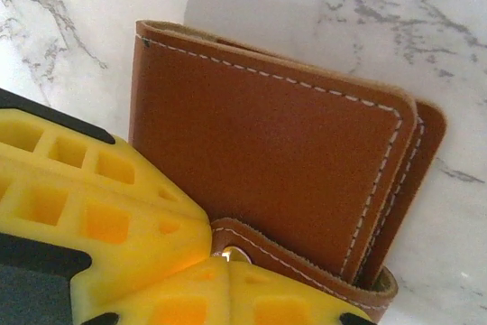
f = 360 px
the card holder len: 0.073 metres.
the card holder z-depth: 0.076 metres.
